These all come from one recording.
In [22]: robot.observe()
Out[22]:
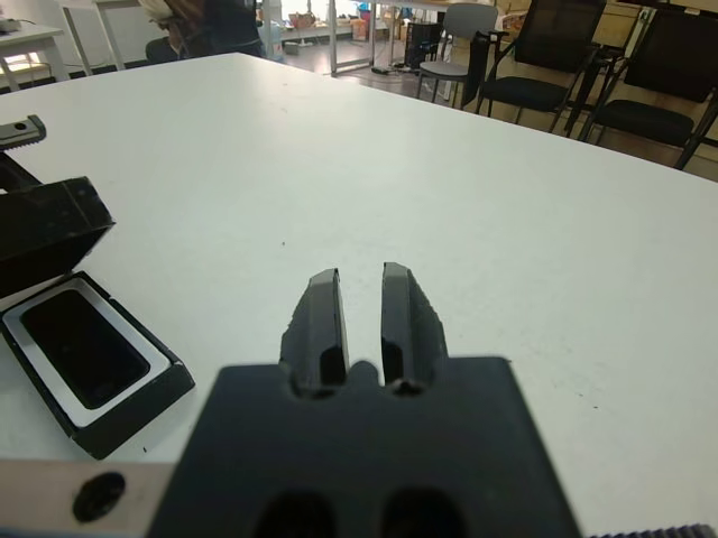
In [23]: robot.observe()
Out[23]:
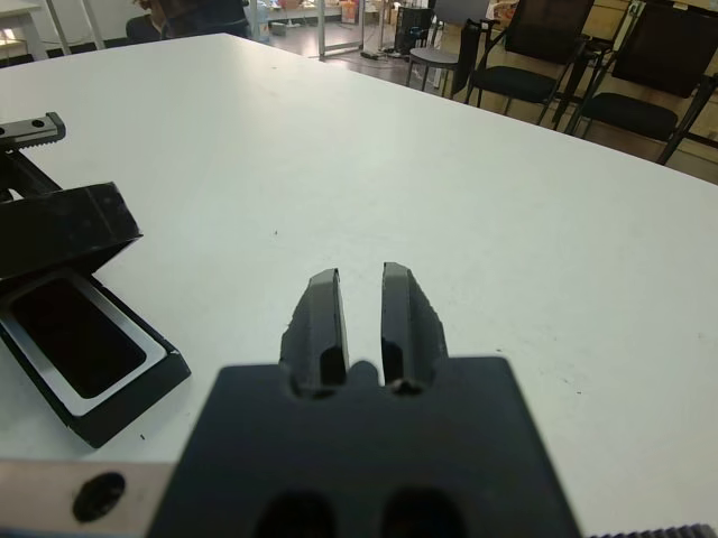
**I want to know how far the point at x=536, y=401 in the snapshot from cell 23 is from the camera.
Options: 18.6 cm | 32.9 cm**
18.6 cm

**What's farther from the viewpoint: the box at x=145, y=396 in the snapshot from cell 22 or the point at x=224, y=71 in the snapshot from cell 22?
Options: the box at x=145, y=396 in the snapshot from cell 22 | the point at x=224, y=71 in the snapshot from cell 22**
the point at x=224, y=71 in the snapshot from cell 22

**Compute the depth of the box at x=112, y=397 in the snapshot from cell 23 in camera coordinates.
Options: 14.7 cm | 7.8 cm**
14.7 cm

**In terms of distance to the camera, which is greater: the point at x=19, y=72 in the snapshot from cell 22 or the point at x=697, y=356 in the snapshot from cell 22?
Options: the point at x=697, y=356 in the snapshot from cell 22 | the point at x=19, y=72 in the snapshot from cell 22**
the point at x=19, y=72 in the snapshot from cell 22

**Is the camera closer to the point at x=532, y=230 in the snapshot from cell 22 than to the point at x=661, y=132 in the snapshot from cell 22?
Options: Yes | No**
Yes

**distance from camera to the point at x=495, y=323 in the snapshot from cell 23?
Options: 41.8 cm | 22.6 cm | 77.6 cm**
22.6 cm

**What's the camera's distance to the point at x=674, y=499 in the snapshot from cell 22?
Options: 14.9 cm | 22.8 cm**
14.9 cm

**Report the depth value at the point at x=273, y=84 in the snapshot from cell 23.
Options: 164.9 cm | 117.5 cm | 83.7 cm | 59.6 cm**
59.6 cm

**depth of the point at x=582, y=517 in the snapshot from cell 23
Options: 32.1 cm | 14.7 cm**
14.7 cm

